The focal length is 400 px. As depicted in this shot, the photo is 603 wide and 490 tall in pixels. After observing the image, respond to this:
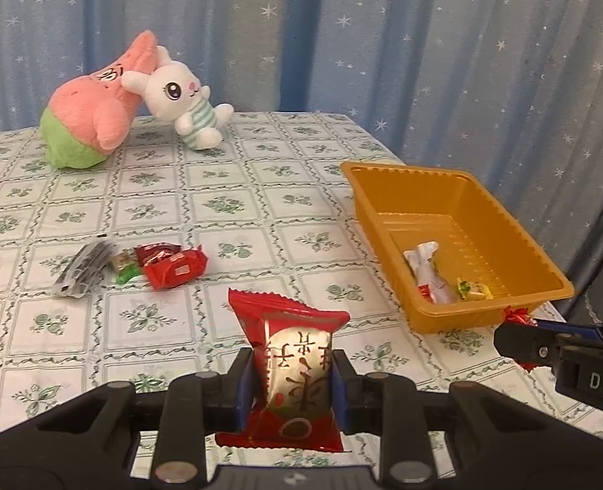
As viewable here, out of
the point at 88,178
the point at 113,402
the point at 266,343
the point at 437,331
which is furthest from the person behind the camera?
the point at 88,178

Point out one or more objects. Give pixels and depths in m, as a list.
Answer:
- pink plush (99, 109): 0.490 m
- grey packet (85, 270): 0.351 m
- white rabbit plush (182, 98): 0.567 m
- large red snack packet (292, 366): 0.129 m
- green-flowered checked cloth (252, 205): 0.518 m

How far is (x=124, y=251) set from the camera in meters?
0.410

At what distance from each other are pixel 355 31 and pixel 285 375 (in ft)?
2.825

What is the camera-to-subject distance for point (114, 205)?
479 millimetres

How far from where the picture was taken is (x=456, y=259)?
0.495m

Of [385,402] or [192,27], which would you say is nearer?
[385,402]

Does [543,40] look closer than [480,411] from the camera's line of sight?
No

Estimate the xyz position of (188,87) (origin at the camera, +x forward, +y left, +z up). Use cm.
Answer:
(57.4, 17.5, 24.7)

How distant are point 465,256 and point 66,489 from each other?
0.524 metres

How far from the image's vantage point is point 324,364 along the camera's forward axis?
130 millimetres

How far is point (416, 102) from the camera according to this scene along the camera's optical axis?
0.923m

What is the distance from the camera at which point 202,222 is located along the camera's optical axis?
0.472 meters

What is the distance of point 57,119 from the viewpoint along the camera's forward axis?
484 millimetres

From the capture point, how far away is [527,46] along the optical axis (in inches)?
30.47

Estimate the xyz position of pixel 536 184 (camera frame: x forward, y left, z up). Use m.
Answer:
(1.113, -0.748, 0.199)

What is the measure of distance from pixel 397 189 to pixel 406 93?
510 millimetres

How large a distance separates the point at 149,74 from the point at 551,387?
0.683m
